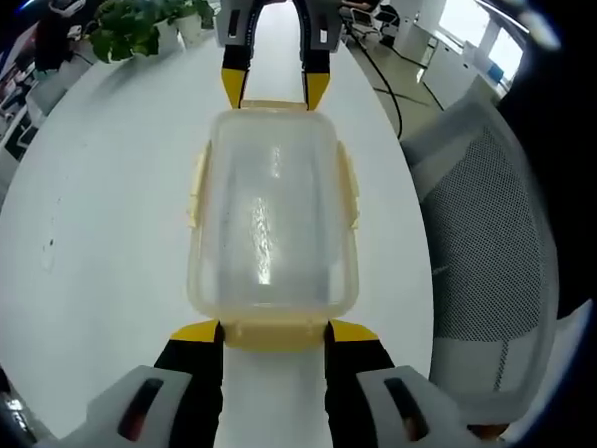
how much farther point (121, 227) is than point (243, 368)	3.3 centimetres
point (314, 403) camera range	16.4 centimetres
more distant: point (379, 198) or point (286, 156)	point (379, 198)
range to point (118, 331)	15.8 centimetres
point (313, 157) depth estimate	21.9 centimetres
